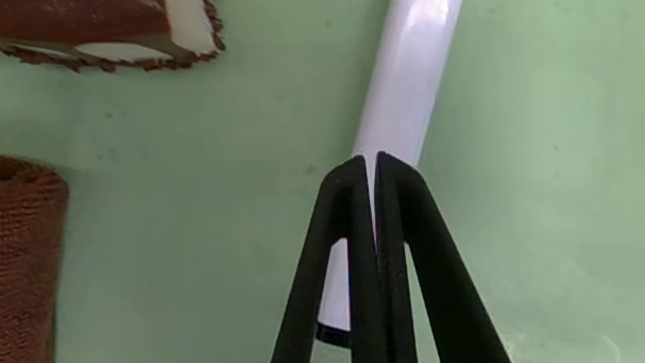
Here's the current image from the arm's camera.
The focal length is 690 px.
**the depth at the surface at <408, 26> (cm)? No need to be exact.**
17 centimetres

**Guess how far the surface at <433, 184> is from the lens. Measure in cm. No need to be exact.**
18 centimetres

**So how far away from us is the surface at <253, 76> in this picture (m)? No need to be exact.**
0.18 metres

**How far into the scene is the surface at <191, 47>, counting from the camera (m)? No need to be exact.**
0.15 metres

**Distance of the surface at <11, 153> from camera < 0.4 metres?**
yes

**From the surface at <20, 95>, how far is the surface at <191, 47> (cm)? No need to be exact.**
6 centimetres

